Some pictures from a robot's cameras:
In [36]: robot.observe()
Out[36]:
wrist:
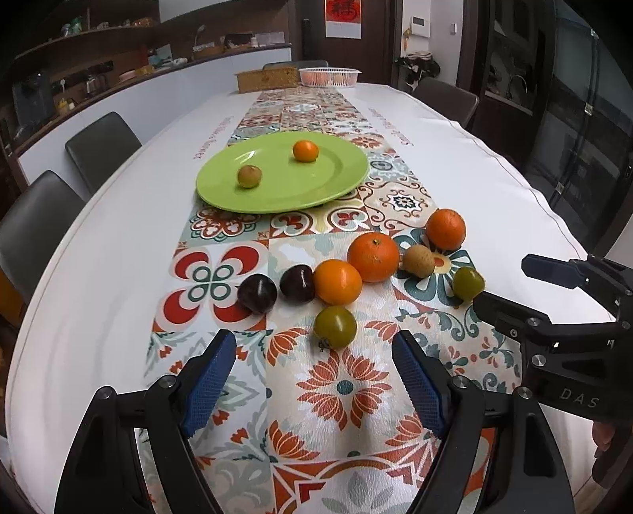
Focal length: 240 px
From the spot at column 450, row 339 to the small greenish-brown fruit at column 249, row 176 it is 257 millimeters.
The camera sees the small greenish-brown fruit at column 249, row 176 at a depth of 263 millimeters.
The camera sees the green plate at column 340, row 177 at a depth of 272 millimeters.
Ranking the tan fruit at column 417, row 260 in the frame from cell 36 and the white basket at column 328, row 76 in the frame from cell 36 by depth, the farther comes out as the white basket.
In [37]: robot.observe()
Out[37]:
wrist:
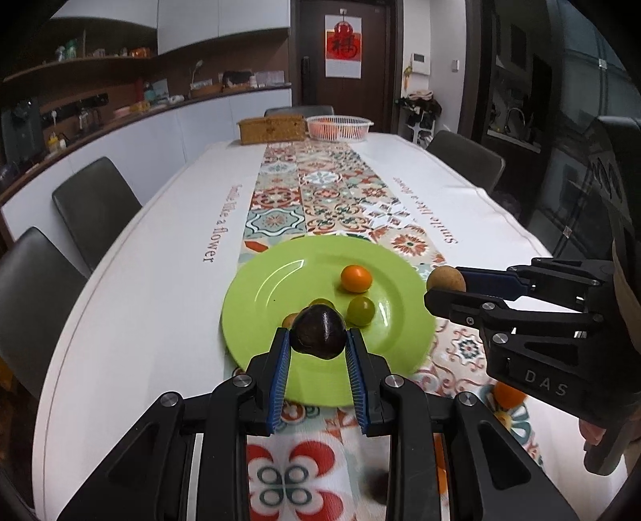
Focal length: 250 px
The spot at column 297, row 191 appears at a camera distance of 485 millimeters.
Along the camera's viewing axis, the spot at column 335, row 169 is 585 millimeters out.
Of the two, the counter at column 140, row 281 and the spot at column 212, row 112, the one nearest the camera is the counter at column 140, row 281.
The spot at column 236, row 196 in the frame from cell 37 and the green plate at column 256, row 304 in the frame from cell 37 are 308 millimeters apart.
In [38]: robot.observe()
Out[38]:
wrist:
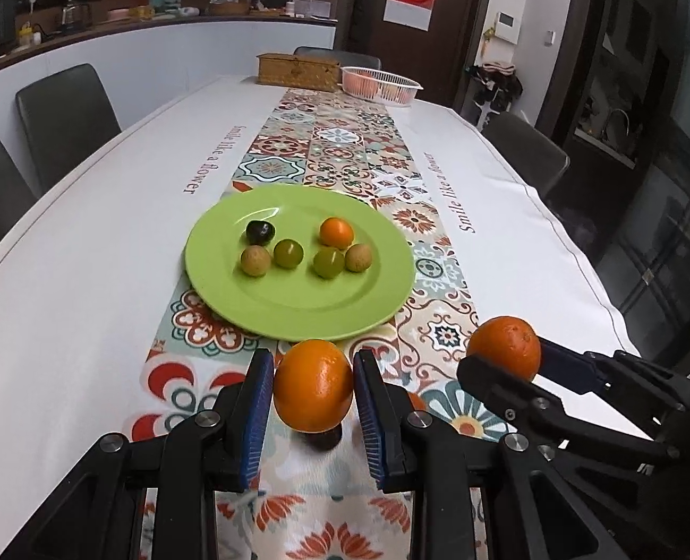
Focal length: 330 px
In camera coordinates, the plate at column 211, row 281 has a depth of 257 millimeters.
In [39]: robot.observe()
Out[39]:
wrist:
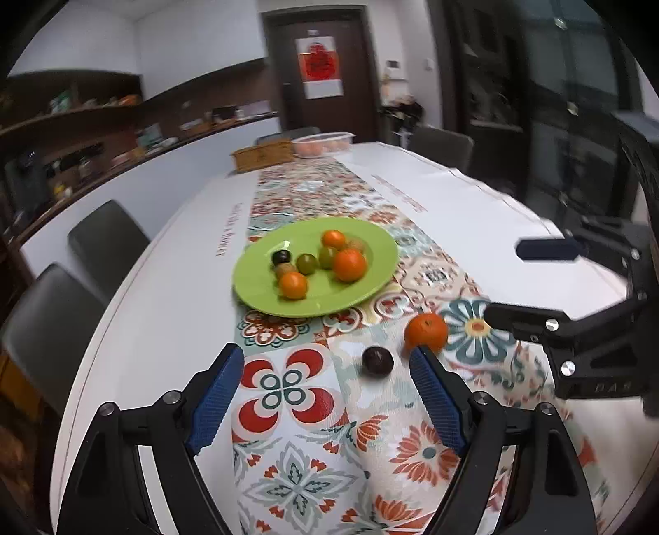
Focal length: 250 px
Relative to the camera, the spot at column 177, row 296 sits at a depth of 342 millimeters.
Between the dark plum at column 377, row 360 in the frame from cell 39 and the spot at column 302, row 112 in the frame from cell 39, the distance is 2445 millimeters.
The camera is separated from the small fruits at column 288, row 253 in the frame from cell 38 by 287 millimeters.
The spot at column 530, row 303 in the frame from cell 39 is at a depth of 228 millimeters.
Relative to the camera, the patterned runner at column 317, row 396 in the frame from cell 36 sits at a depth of 132 millimeters.
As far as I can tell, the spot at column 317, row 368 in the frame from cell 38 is 118 millimeters from the camera.
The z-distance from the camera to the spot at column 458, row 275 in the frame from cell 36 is 171 millimeters.
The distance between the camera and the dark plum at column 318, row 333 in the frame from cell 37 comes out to 113 millimeters.
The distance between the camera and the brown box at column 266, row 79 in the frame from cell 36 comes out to 798 millimeters.
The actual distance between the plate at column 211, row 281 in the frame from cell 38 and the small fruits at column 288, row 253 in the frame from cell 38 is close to 72 millimeters.
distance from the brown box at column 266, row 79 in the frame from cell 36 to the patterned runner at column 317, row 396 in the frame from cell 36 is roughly 1076 millimeters
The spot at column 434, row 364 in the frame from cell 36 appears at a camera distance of 81 millimeters.
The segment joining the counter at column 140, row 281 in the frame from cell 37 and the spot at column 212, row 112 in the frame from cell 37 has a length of 1728 millimeters.
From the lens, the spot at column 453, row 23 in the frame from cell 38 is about 1717 millimeters away.
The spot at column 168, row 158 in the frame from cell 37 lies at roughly 1302 millimeters from the camera.
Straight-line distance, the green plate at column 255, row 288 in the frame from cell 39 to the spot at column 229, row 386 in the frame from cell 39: 215 millimeters.
